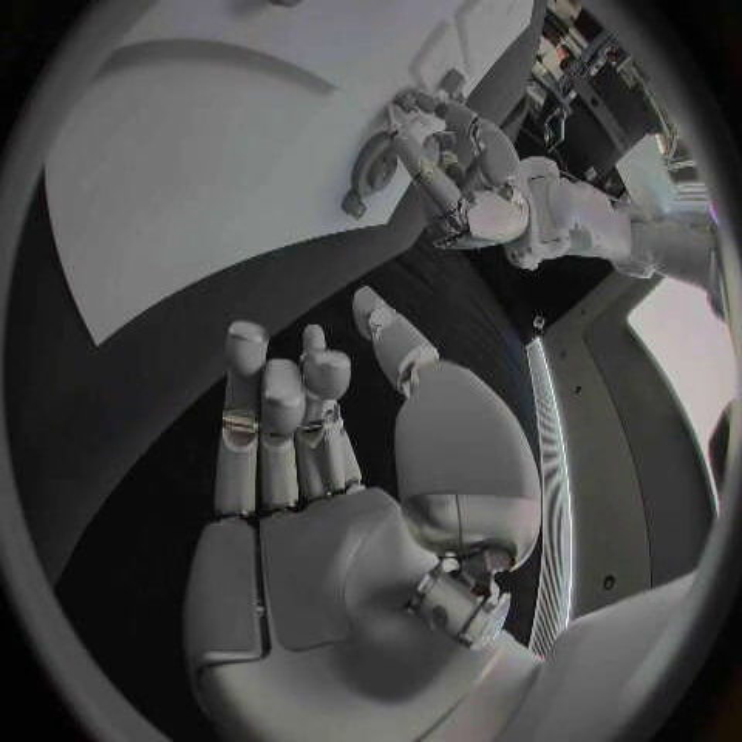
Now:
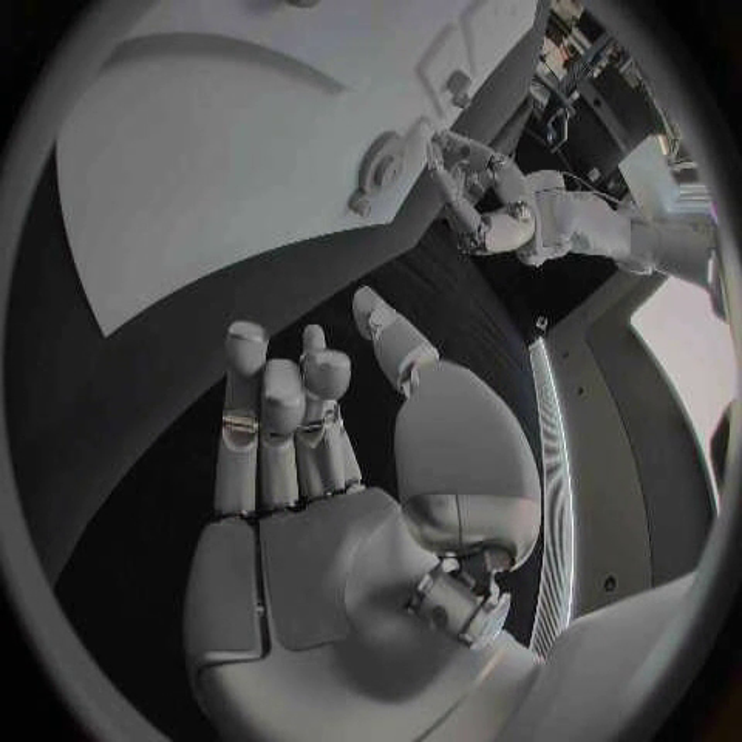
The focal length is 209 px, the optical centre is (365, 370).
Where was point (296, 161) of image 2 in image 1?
[288, 163]
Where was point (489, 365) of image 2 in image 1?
[487, 365]
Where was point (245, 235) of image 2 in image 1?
[238, 237]
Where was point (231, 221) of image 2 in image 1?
[224, 224]
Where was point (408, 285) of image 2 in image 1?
[406, 286]
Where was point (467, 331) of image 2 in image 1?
[465, 332]
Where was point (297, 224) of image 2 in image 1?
[291, 226]
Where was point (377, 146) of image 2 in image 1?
[370, 146]
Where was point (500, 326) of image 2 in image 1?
[498, 327]
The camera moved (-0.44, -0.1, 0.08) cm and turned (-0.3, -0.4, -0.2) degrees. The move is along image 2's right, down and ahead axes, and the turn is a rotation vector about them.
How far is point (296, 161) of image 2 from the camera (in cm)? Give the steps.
In image 1: (288, 163)
Lens distortion: too large to triangulate
Estimated depth ≈ 10.7 cm
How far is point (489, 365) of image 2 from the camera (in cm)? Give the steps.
In image 1: (487, 365)
Lens distortion: too large to triangulate
Estimated depth ≈ 169.1 cm
